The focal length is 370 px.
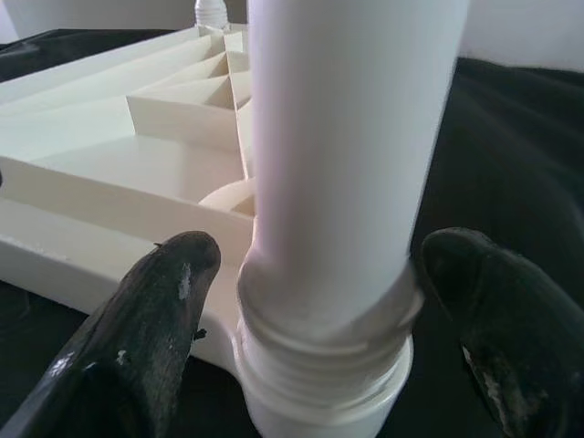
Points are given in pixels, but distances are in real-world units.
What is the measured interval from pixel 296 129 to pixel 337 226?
0.062 feet

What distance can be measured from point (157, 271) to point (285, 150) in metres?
0.034

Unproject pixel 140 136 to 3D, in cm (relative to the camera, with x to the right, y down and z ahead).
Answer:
(-12.4, -6.3, 30.2)

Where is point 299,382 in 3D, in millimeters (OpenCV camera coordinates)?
(2, 39, 85)

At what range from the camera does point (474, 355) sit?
0.249 feet

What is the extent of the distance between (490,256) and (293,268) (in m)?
0.040

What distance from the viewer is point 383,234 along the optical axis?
7.0 centimetres

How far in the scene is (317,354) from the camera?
0.263 ft

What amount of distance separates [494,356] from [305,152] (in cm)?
5.3

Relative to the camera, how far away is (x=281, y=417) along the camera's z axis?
0.089 m

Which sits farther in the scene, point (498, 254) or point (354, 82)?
point (498, 254)

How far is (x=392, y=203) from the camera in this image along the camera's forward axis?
2.63 inches

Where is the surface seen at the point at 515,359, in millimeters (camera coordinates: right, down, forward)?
(40, 26, 66)

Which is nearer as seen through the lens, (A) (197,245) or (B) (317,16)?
(B) (317,16)

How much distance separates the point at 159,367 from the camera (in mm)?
64

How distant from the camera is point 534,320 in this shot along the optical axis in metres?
0.064

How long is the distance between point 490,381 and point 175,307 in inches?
2.41

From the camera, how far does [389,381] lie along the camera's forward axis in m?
0.093

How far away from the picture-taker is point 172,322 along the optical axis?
69mm

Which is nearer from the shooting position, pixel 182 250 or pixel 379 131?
pixel 379 131

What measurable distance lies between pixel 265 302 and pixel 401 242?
32 millimetres
